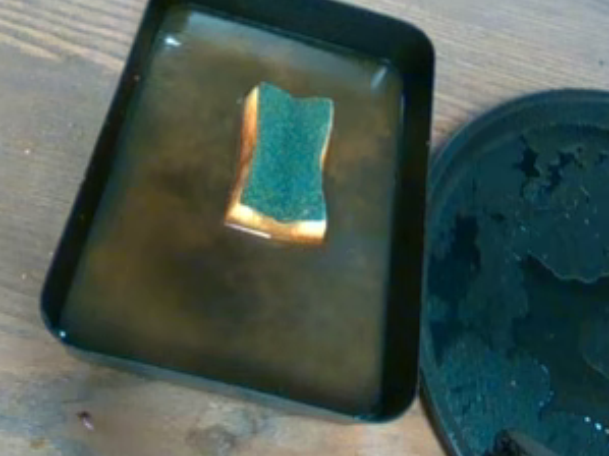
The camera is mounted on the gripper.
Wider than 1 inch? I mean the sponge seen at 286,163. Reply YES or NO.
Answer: YES
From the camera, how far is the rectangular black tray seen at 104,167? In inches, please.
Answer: About 15.0 inches from the camera.
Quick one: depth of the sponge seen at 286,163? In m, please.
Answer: Maybe 0.382 metres.
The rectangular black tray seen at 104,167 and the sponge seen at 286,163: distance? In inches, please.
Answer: That's roughly 4.1 inches.
